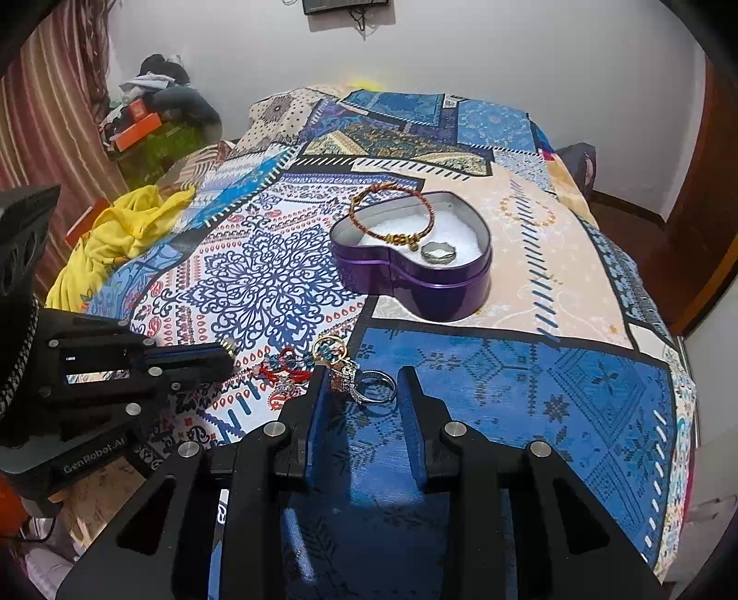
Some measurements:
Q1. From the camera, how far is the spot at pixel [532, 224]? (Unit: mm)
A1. 199mm.

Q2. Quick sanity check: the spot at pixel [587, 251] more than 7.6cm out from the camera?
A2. Yes.

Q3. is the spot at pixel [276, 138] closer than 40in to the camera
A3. Yes.

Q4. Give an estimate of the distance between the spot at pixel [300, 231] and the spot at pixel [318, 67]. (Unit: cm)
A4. 139.4cm.

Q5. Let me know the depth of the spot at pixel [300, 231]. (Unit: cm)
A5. 24.9cm.

